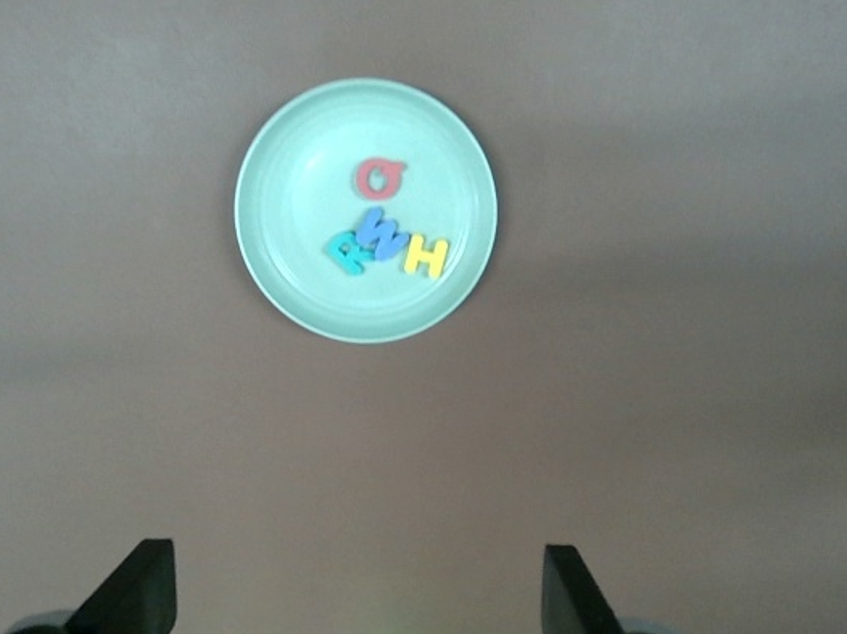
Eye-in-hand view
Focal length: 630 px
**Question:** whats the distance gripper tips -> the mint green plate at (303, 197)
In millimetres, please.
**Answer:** Around 375 millimetres.

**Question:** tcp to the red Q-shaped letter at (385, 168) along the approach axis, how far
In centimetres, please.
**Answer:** Around 33.6 centimetres.

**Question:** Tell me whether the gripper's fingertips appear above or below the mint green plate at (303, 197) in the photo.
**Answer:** Below.

